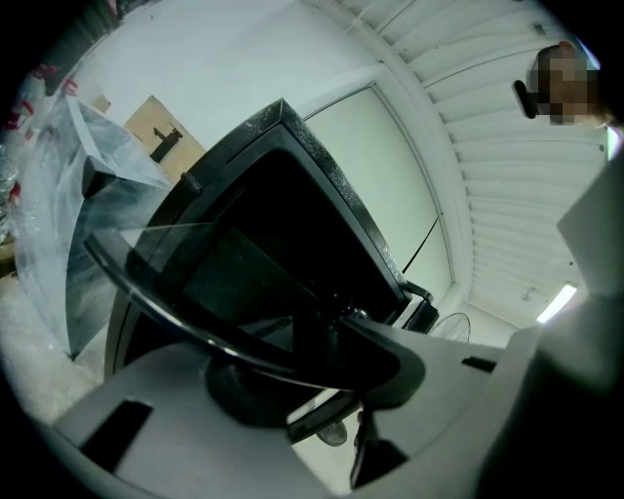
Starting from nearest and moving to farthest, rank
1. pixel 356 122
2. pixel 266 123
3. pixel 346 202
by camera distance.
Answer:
pixel 266 123, pixel 346 202, pixel 356 122

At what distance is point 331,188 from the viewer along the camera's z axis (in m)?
0.141

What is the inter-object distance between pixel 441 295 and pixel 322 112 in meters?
3.252

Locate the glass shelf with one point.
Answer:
(200, 268)

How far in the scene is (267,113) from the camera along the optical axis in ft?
0.326

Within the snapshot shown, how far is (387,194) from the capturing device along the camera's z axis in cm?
119.4

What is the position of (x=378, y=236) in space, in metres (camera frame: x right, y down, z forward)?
(0.084, -0.014, 0.179)

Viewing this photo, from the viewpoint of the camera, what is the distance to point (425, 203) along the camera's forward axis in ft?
4.673

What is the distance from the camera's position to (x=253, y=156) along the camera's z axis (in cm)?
10.7

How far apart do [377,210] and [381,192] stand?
0.160m

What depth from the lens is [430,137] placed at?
3.331ft

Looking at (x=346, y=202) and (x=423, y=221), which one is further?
(x=423, y=221)

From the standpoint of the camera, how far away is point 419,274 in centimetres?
163.9

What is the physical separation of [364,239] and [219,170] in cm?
16.3

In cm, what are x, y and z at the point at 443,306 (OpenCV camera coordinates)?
(248.2, 113.9, 215.5)

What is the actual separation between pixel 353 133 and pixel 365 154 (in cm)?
19.5

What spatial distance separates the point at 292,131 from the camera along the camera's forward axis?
0.112m

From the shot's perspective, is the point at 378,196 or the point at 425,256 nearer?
the point at 378,196
